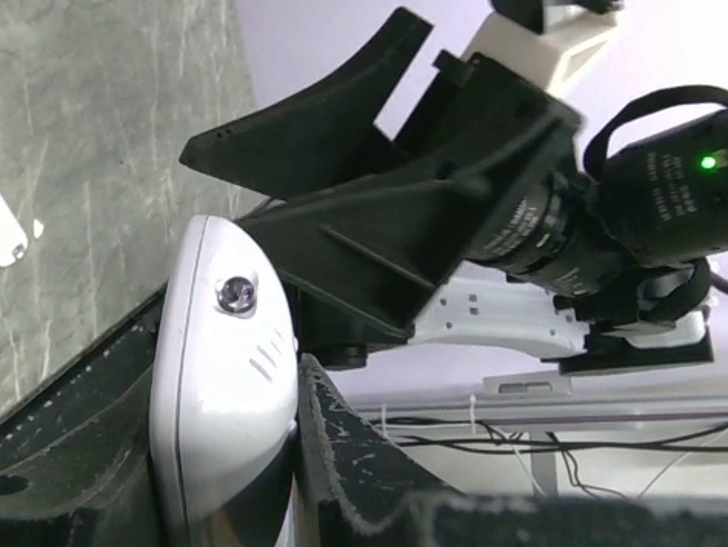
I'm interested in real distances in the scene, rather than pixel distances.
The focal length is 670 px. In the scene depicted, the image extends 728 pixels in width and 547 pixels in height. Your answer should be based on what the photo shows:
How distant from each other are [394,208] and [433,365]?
63.8 cm

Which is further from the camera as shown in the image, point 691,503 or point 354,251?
point 354,251

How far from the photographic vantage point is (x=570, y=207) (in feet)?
1.007

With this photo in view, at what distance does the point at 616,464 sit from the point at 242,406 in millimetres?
814

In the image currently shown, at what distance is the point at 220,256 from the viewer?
10.5 cm

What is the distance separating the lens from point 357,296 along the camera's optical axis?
0.827 ft

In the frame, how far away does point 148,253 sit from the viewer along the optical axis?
443 mm

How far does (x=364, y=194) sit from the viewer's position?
0.757 feet

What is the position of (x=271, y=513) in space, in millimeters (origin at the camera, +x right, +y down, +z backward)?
(-15, 38, -104)

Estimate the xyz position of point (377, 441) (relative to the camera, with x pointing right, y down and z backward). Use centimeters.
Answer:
(0.2, 2.4, -9.6)

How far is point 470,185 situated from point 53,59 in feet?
0.851

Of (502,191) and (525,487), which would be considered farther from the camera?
(525,487)

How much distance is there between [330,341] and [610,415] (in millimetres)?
427

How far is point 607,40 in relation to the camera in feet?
0.881

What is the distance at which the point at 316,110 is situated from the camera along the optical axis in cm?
28.8

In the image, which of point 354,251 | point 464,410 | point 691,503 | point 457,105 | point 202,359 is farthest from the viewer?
point 464,410

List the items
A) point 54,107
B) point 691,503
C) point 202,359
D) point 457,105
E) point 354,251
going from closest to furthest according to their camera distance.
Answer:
point 691,503 < point 202,359 < point 354,251 < point 457,105 < point 54,107

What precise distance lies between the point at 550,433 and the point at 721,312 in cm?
23.4

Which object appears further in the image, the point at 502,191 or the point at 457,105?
the point at 457,105

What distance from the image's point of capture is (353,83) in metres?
0.290

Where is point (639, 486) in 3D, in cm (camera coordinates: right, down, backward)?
(31.9, 25.0, -82.2)

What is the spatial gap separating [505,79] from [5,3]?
0.831ft

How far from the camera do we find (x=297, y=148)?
0.293 metres
